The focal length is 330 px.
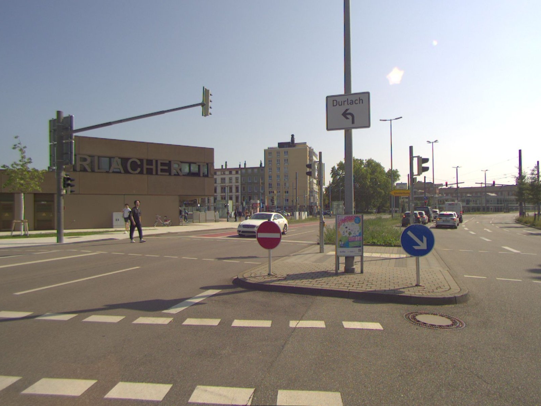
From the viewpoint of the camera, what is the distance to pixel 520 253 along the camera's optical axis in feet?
37.6

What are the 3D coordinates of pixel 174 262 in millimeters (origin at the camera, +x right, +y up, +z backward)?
(-2622, -1558, -9120)

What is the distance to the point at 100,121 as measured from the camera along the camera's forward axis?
1543cm

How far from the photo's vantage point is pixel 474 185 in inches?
229

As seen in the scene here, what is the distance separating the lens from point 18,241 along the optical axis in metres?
15.4

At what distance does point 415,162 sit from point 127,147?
26.3m

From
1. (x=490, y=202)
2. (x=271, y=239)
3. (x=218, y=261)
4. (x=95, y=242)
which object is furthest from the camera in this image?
(x=95, y=242)

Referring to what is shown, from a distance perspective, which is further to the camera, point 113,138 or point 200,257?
point 113,138

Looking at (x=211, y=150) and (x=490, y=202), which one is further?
(x=211, y=150)

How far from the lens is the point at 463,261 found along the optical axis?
378 inches

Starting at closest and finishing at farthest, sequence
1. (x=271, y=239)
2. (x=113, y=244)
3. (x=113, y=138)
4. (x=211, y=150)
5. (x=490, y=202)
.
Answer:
(x=490, y=202)
(x=271, y=239)
(x=113, y=244)
(x=113, y=138)
(x=211, y=150)

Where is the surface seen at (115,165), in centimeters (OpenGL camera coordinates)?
(-1367, 313, -2955)

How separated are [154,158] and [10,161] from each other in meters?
12.5

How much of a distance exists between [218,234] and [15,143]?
44.7 feet

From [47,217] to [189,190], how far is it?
11744 mm

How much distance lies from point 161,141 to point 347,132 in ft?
89.2

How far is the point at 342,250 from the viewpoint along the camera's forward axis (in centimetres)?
723

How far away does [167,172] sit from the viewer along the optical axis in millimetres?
31890

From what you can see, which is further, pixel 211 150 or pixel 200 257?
pixel 211 150

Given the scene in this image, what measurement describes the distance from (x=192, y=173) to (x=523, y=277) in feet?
96.2

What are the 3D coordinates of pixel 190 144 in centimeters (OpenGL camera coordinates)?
(-787, 555, -3297)

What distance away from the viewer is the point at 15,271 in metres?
7.61

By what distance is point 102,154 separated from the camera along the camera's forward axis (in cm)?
2912
